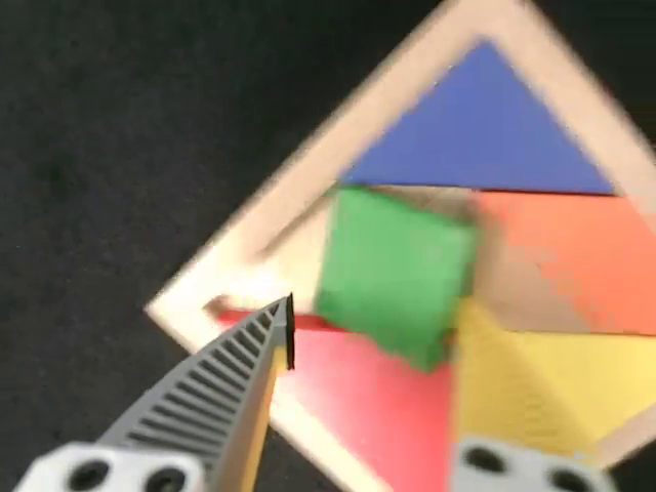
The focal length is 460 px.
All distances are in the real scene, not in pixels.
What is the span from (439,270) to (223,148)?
2.51 inches

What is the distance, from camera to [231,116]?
0.119 meters

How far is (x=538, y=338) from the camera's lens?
129 mm

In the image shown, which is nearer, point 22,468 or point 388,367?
point 388,367

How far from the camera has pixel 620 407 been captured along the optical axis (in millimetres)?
133

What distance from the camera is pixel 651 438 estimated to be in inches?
5.35

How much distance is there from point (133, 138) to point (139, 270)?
0.036 meters

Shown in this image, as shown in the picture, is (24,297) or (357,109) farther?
(24,297)

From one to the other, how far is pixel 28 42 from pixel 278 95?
0.063 metres

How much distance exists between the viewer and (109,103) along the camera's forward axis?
118 millimetres

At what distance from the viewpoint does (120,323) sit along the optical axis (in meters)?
0.137

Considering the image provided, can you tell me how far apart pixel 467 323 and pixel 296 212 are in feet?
0.169

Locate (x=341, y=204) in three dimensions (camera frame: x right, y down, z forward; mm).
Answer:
(6, -9, 118)

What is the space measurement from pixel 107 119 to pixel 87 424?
3.72 inches

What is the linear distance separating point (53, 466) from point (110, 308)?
0.070 metres

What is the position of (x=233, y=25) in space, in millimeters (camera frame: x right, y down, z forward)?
(-20, -52, 113)

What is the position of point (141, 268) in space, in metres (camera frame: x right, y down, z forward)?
(-0.049, 0.008, 0.132)

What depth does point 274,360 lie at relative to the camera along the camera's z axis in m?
0.112

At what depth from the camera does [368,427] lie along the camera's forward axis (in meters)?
0.138

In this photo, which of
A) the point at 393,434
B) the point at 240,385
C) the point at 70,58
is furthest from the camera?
the point at 393,434

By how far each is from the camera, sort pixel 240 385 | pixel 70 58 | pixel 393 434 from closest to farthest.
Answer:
pixel 240 385, pixel 70 58, pixel 393 434

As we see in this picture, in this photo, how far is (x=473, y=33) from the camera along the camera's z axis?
0.108 meters

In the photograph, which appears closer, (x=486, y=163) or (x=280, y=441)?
(x=486, y=163)
